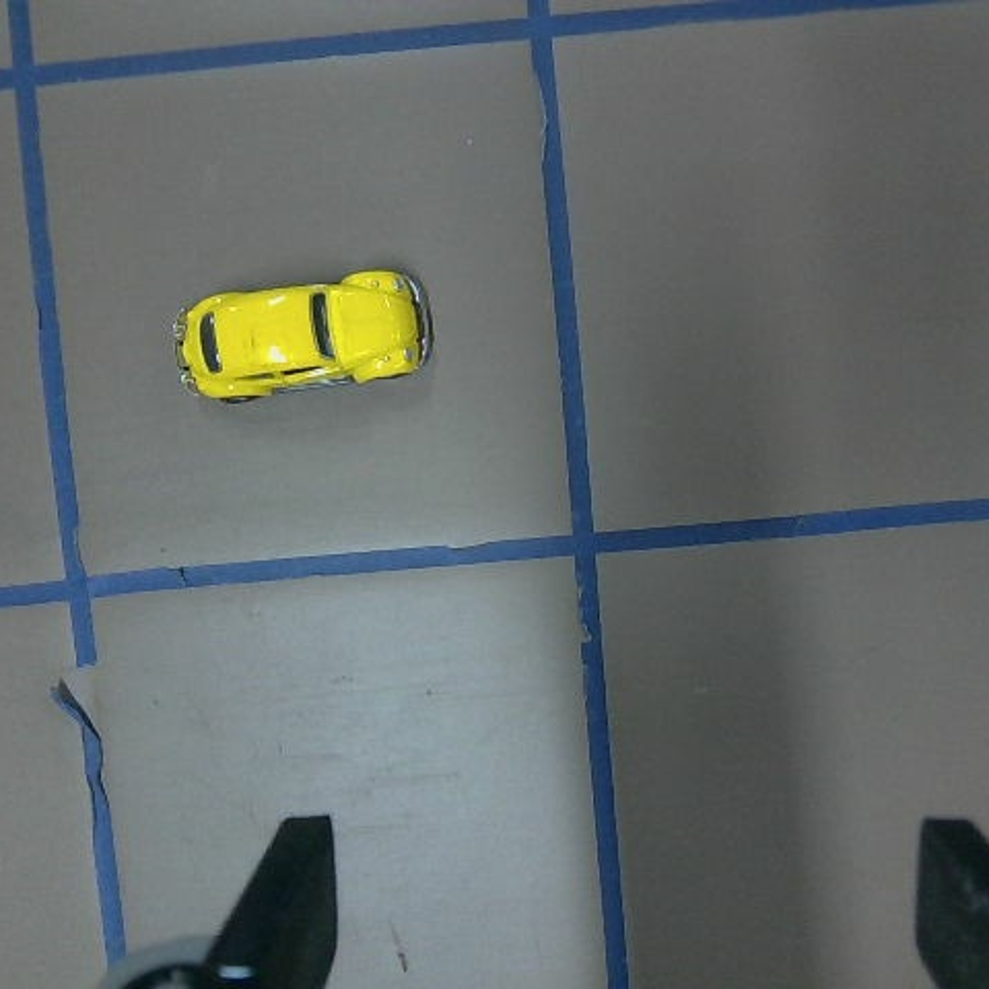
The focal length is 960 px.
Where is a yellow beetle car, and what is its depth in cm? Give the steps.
Position in the image: (244, 345)
Edge pixels: (176, 356), (430, 316)
Span in the image = √((430 - 176)² + (356 - 316)²) = 257 px
True span ≈ 11.6 cm
Depth = focal length × true span / span in the image = 960 × 11.6 / 257 = 43.3 cm
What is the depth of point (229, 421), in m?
0.452
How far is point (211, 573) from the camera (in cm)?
45.5
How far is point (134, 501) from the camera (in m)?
0.454
